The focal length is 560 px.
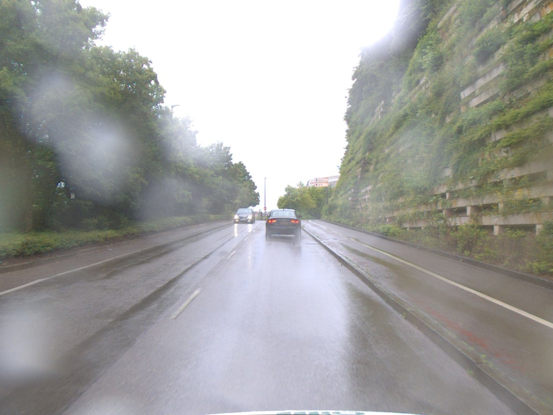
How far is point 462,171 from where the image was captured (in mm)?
17925

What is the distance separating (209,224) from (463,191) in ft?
102

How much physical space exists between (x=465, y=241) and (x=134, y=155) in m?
17.2

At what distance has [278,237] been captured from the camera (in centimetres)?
2640

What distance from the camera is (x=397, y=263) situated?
13.6 meters

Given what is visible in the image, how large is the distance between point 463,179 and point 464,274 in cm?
717

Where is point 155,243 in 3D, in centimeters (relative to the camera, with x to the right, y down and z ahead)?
(-478, 138, 2218)

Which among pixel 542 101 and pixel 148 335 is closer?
pixel 148 335

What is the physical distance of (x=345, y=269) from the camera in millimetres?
13989

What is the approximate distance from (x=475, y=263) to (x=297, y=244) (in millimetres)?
14166

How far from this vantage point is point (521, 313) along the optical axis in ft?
23.5

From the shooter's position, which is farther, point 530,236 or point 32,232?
point 32,232

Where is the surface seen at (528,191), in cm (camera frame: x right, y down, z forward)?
(606, -38, 1328)

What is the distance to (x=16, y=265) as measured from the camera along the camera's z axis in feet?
40.1

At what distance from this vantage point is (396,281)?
10292 mm

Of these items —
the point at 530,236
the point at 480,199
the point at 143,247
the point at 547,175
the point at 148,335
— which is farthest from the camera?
the point at 143,247

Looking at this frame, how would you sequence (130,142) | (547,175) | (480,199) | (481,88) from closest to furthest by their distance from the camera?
(547,175)
(480,199)
(481,88)
(130,142)

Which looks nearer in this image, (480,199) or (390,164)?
(480,199)

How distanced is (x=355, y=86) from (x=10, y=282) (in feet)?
191

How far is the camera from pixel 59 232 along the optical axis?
18517mm

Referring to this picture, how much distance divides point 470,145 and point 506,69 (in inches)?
99.6

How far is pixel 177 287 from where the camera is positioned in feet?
33.8

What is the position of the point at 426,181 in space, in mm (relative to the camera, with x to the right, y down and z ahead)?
(5800, -975, 21425)
